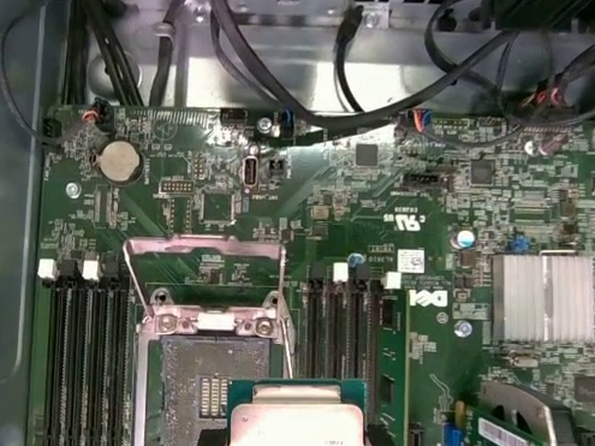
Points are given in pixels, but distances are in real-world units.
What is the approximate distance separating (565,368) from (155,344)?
201 mm

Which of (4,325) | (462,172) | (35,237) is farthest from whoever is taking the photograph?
(462,172)

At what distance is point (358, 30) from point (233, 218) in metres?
0.124

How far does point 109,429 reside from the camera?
0.215 m

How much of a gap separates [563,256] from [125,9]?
26.1cm

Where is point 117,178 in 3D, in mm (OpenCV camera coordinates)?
(-88, -22, 229)

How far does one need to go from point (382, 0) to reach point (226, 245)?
0.153 m

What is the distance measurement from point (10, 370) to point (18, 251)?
0.180 ft

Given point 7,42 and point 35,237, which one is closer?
point 7,42

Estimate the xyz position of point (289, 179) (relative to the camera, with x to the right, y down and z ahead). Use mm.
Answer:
(-4, -21, 240)

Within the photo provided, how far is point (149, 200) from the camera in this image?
23.4 centimetres

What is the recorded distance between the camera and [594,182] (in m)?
0.250

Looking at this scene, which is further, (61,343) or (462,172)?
(462,172)

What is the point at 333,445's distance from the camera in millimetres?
145

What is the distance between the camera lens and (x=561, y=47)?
256 mm

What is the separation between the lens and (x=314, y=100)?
0.261 m

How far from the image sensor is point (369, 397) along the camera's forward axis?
22.6 cm

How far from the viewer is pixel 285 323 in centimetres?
22.7

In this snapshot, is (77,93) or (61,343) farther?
(77,93)

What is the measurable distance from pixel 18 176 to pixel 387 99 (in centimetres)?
18.9

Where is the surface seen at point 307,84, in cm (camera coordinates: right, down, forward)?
(0.5, -7.4, 26.2)

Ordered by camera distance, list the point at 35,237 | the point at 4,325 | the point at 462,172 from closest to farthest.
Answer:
the point at 4,325
the point at 35,237
the point at 462,172

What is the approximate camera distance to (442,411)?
0.230 metres
